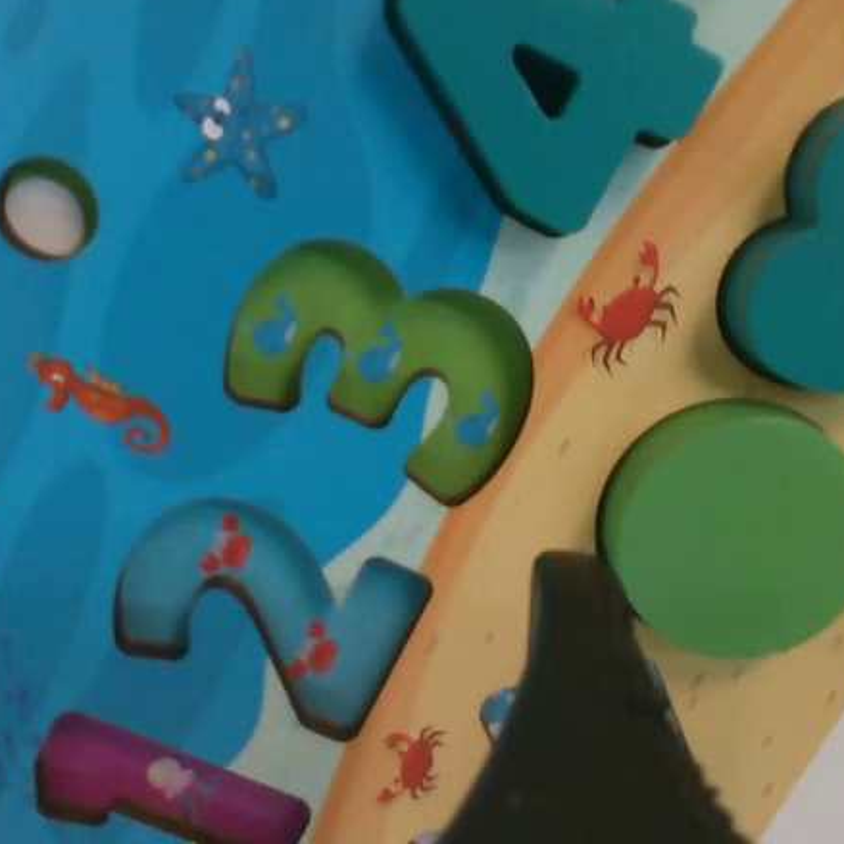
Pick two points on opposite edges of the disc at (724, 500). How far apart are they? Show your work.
Actual span ≈ 3.6 cm
Opposite edges: (677, 414), (803, 641)
Span in pixels = √((803 - 677)² + (641 - 414)²) = 260 px
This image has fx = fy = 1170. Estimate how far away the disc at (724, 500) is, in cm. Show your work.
Distance = focal length × actual span / span in pixels = 1170 × 3.6 / 260 = 16.2 cm
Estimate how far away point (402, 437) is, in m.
0.160
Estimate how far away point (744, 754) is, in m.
0.173
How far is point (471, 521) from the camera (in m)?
0.163
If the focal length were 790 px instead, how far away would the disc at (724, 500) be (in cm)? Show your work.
Distance = focal length × actual span / span in pixels = 790 × 3.6 / 260 = 10.9 cm
